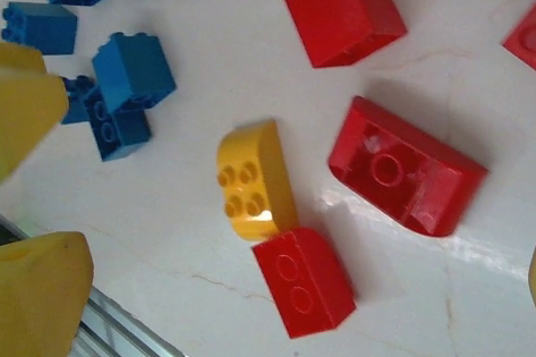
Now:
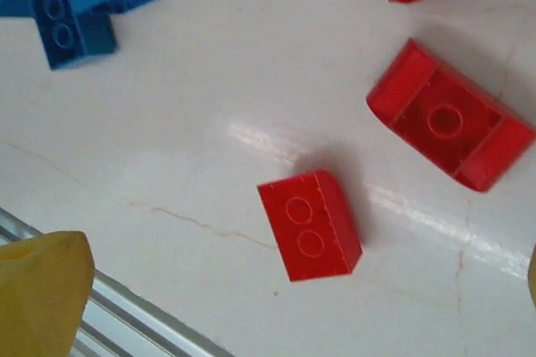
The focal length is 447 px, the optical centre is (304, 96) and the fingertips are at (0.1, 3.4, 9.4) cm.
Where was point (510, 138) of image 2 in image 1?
[446, 179]
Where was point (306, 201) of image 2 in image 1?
[290, 258]
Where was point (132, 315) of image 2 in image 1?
out of view
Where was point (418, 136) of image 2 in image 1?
[367, 187]
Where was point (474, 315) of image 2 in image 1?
out of view
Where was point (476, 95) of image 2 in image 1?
[405, 141]
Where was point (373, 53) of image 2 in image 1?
[334, 114]
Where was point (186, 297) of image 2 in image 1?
out of view
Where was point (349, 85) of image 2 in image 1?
[319, 146]
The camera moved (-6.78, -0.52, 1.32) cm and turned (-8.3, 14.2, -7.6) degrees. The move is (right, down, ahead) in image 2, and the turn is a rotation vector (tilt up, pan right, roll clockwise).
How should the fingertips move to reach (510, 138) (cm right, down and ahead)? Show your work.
In image 1: (446, 179)
Lens distortion: small
Without the rotation = (446, 179) rotated by (8.3, -14.2, 7.6) degrees = (322, 121)
Disparity in x = 322 - 510 = -188 px
Pixels from centre = 322 - 304 = 18 px
Depth = (focal length * move right - pixels from centre * move ahead) / disparity = (447 * (-6.78) - 18 * 1.32) / (-188) = (-3030.66 - 23.76) / (-188) = -3054.42 / (-188) = 16.2 cm
Right of the camera = (x - centre x) * depth / focal length = (510 - 304) * 16.2 / 447 = 7.5 cm
Down from the camera = (y - centre y) * depth / focal length = (138 - 96) * 16.2 / 447 = 1.5 cm
From the fingertips = (right, down, depth) - fingertips = (7.5, 1.5, 16.2) - (0.1, 3.4, 9.4) = (7.4, -1.9, 6.8) cm
Would closing now pinch that exact spot? no
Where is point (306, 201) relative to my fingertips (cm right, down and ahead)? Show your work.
In image 1: (290, 258)
Lens distortion: small
Without the rotation = (290, 258) rotated by (8.3, -14.2, 7.6) degrees = (161, 183)
Disparity in x = 161 - 306 = -145 px
Pixels from centre = 161 - 304 = -143 px
Depth = (focal length * move right - pixels from centre * move ahead) / disparity = (447 * (-6.78) - (-143) * 1.32) / (-145) = (-3030.66 - (-188.76)) / (-145) = -2841.9 / (-145) = 19.6 cm
Right of the camera = (x - centre x) * depth / focal length = (306 - 304) * 19.6 / 447 = 0.1 cm
Down from the camera = (y - centre y) * depth / focal length = (201 - 96) * 19.6 / 447 = 4.6 cm
From the fingertips = (right, down, depth) - fingertips = (0.1, 4.6, 19.6) - (0.1, 3.4, 9.4) = (0.0, 1.2, 10.2) cm
Would closing now pinch that exact spot? no
